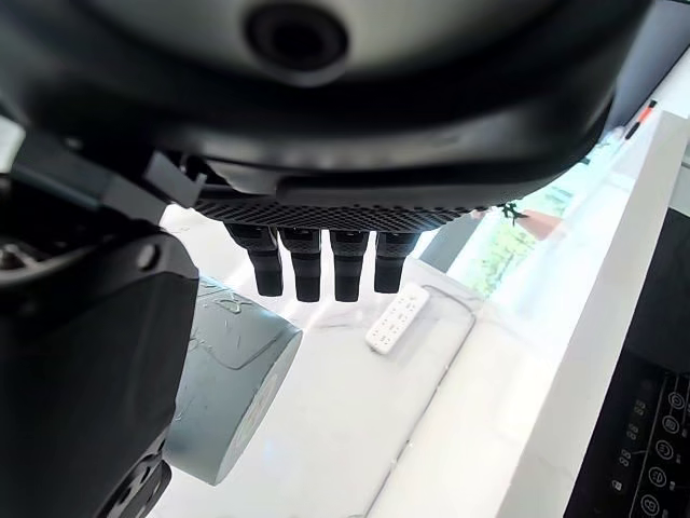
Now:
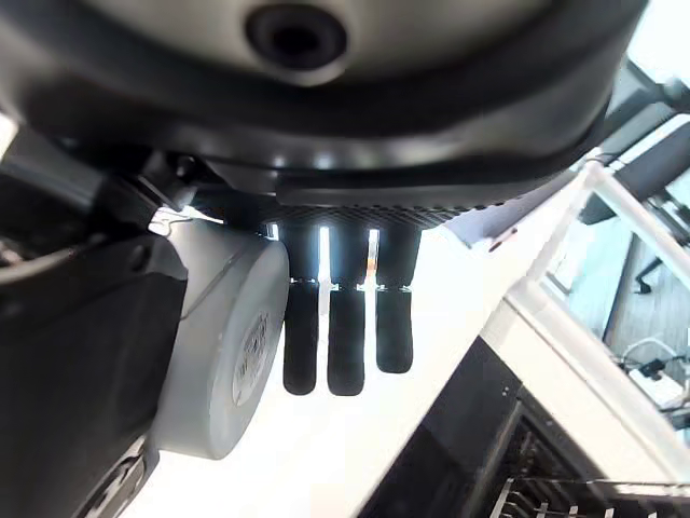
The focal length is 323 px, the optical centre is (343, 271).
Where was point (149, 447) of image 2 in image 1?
on the gripper
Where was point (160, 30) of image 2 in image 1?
on the gripper
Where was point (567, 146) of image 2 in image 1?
on the gripper
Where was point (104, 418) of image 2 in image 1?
on the gripper
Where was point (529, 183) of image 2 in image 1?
on the gripper
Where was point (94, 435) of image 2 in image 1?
on the gripper
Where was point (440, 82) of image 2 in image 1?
on the gripper
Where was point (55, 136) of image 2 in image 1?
on the gripper
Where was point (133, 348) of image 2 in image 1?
on the gripper
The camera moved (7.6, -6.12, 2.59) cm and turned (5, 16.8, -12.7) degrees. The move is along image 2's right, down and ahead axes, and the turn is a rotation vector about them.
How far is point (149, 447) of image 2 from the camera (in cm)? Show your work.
In image 1: it moves with the camera, so can't triangulate
Depth by eye ≈ 7.8 cm
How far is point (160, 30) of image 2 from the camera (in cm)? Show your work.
In image 1: it moves with the camera, so can't triangulate
Depth by eye ≈ 3.9 cm
